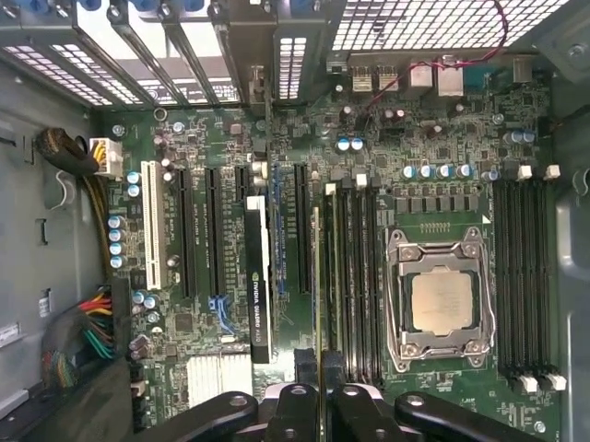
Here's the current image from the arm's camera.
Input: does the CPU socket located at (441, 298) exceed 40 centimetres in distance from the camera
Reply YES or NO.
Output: NO.
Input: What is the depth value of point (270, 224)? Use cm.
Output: 18.8
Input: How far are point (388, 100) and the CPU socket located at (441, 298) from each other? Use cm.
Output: 14.5
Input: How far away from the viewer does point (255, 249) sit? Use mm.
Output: 189
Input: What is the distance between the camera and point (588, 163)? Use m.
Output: 0.239
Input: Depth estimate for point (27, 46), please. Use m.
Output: 0.158
